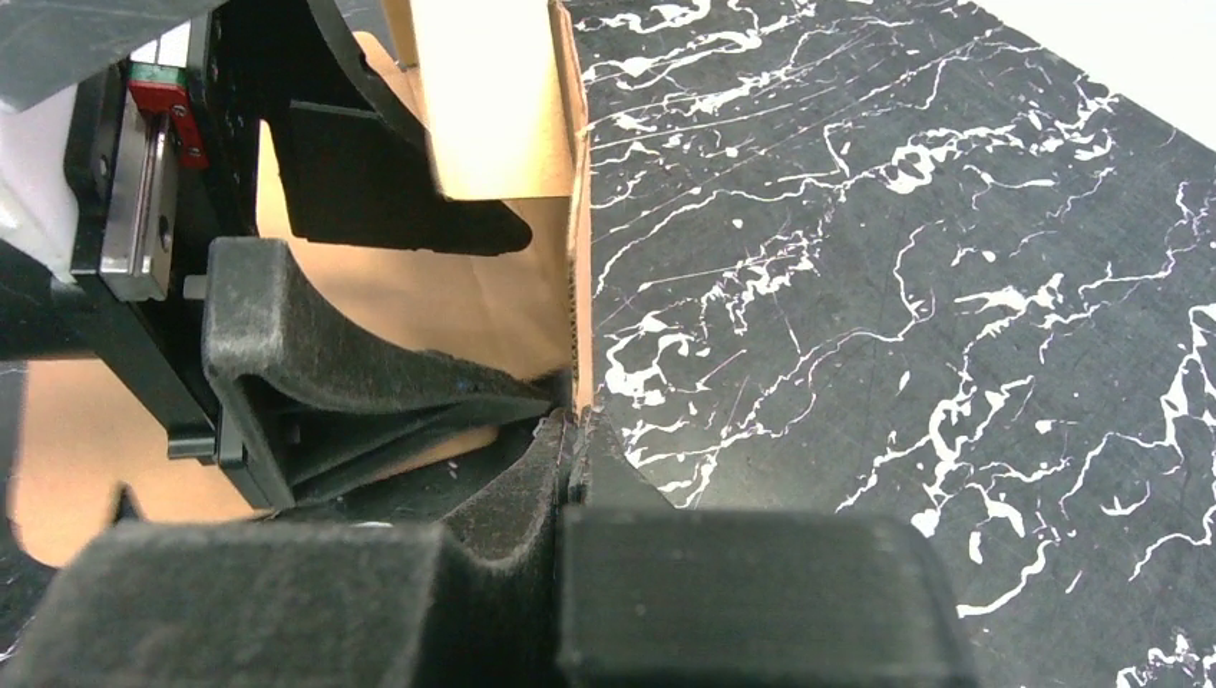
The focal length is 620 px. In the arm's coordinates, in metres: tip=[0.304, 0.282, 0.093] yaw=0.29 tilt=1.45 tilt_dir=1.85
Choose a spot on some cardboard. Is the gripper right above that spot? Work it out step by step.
Cardboard: at (504, 316)
Spot straight below the gripper: (564, 524)
Gap right in the picture ≈ -0.027 m
Gap up in the picture ≈ 0.083 m
Picture right, in the arm's axes = (cos(yaw), sin(yaw)) = (cos(0.29), sin(0.29)) = (0.958, 0.286)
Picture up, in the arm's axes = (-sin(yaw), cos(yaw)) = (-0.286, 0.958)
Move = gap right × picture right + gap up × picture up = -0.027 × (0.958, 0.286) + 0.083 × (-0.286, 0.958) = (-0.050, 0.072) m
New position = tip + move = (0.304, 0.282) + (-0.050, 0.072) = (0.254, 0.354) m
Length of the move = √((-0.050)² + 0.072²) = 0.088 m
Lined up (within 0.02 m)? 0.088 ≥ 0.02, so no
